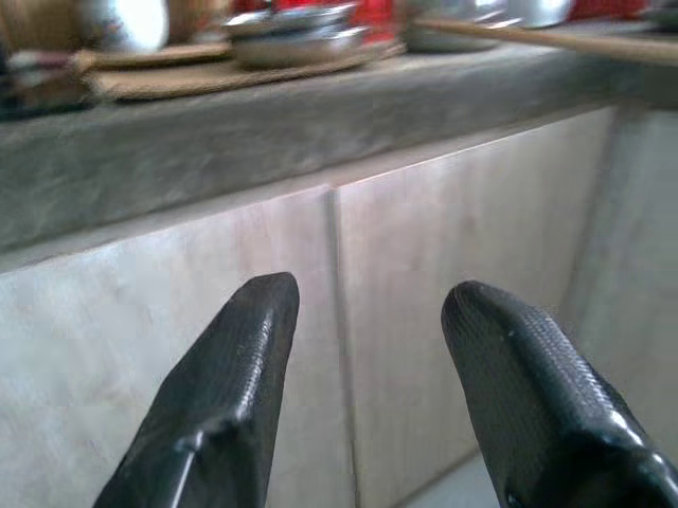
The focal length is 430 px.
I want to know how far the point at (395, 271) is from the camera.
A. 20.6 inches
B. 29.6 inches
A. 20.6 inches
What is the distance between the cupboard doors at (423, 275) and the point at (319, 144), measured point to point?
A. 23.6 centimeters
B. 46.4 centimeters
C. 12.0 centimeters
A. 23.6 centimeters
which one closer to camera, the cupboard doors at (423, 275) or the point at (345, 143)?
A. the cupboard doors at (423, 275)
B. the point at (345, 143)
B. the point at (345, 143)
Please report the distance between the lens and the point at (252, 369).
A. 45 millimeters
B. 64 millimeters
B. 64 millimeters
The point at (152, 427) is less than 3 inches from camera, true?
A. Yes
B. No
A. Yes
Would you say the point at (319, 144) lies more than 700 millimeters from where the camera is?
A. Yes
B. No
B. No
